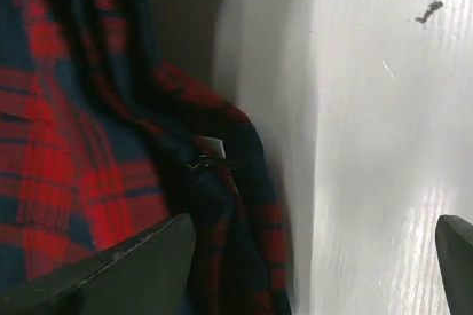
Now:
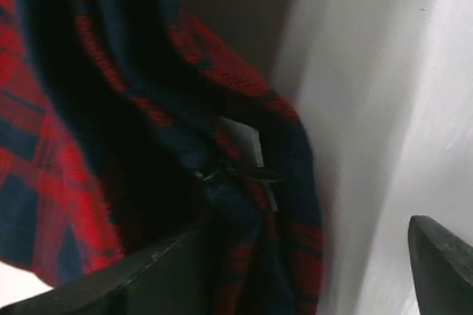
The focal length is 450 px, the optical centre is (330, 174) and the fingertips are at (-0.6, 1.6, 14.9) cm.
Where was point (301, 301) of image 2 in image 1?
[271, 268]
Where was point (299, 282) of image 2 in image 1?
[266, 253]
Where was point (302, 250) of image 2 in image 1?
[266, 227]
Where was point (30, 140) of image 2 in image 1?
[11, 204]
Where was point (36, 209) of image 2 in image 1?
[24, 264]
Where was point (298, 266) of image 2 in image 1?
[264, 240]
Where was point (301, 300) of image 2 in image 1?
[271, 267]
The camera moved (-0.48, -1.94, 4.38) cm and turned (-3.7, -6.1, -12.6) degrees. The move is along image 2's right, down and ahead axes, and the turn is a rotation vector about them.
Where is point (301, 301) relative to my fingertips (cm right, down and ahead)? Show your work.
Match in image 1: (271, 268)
Lens distortion: small
Corrected for the turn = (271, 268) rotated by (3.7, 6.1, 12.6) degrees = (304, 228)
Disparity in y = 228 - 301 = -73 px
Pixels from centre = 228 - 174 = 54 px
Depth = (focal length · move down - pixels from centre · move ahead) / disparity = (450 · (-1.94) - 54 · 4.38) / (-73) = (-873 - 236.52) / (-73) = -1109.52 / (-73) = 15.2 cm
Right of the camera = (x - centre x) · depth / focal length = (301 - 330) · 15.2 / 450 = -1.0 cm
Down from the camera = (y - centre y) · depth / focal length = (301 - 174) · 15.2 / 450 = 4.3 cm
Offset = (right, down, depth) - fingertips = (-1.0, 4.3, 15.2) - (-0.6, 1.6, 14.9) = (-0.4, 2.7, 0.3) cm
Between the fingers? no
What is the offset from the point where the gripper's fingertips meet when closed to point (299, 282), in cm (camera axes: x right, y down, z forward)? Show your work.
Match in image 1: (266, 253)
Lens distortion: small
Corrected for the turn = (266, 253) rotated by (3.7, 6.1, 12.6) degrees = (302, 213)
Disparity in y = 213 - 282 = -69 px
Pixels from centre = 213 - 174 = 39 px
Depth = (focal length · move down - pixels from centre · move ahead) / disparity = (450 · (-1.94) - 39 · 4.38) / (-69) = (-873 - 170.82) / (-69) = -1043.82 / (-69) = 15.1 cm
Right of the camera = (x - centre x) · depth / focal length = (299 - 330) · 15.1 / 450 = -1.0 cm
Down from the camera = (y - centre y) · depth / focal length = (282 - 174) · 15.1 / 450 = 3.6 cm
Offset = (right, down, depth) - fingertips = (-1.0, 3.6, 15.1) - (-0.6, 1.6, 14.9) = (-0.4, 2.0, 0.2) cm
Between the fingers? maybe
